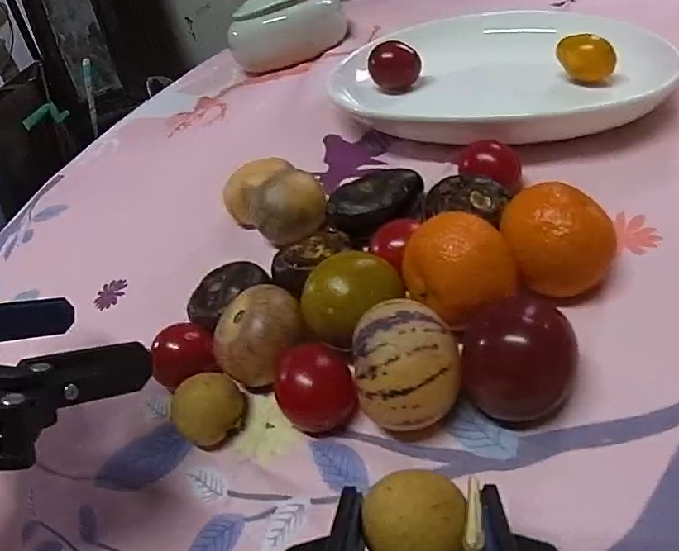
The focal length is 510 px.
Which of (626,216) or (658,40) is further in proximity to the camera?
(658,40)

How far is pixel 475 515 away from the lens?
0.097 metres

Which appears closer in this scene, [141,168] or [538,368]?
[538,368]

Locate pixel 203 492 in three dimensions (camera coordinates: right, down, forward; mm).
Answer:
(-54, 79, 176)

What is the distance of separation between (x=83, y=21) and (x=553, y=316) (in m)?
1.743

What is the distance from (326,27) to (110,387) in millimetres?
488

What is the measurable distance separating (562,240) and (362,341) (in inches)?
3.19

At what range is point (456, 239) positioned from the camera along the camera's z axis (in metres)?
0.177

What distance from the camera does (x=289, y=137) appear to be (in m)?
0.374

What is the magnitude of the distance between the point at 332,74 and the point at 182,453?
292 millimetres

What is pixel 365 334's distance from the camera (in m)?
0.156

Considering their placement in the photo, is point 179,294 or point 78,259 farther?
point 78,259

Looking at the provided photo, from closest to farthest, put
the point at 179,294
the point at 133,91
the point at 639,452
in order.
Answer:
the point at 639,452 → the point at 179,294 → the point at 133,91

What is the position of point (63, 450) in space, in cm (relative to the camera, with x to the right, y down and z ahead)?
(-14.2, 7.8, 21.7)

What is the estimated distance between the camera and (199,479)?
181 millimetres

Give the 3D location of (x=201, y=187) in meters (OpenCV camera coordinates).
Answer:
(-0.103, -0.067, 0.367)

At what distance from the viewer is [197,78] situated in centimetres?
61.7

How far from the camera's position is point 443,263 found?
0.575ft

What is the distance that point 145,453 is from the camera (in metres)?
0.199

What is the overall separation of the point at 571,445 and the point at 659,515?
3.7 cm

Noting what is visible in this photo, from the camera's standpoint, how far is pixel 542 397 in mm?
140

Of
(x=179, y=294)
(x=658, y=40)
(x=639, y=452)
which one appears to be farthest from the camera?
(x=658, y=40)

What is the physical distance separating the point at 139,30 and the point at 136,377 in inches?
60.36
